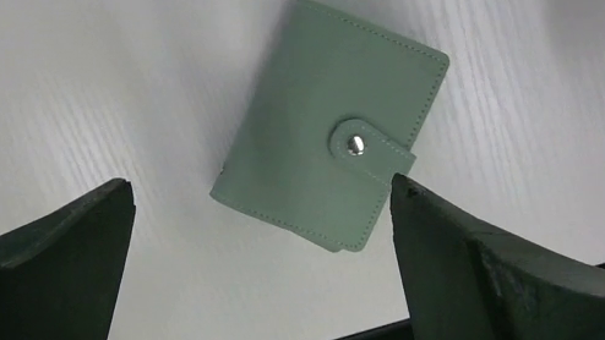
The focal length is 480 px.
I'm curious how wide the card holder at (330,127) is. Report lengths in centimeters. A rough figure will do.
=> approx. 8 centimeters
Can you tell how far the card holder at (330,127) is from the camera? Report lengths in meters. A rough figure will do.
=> approx. 0.22 meters
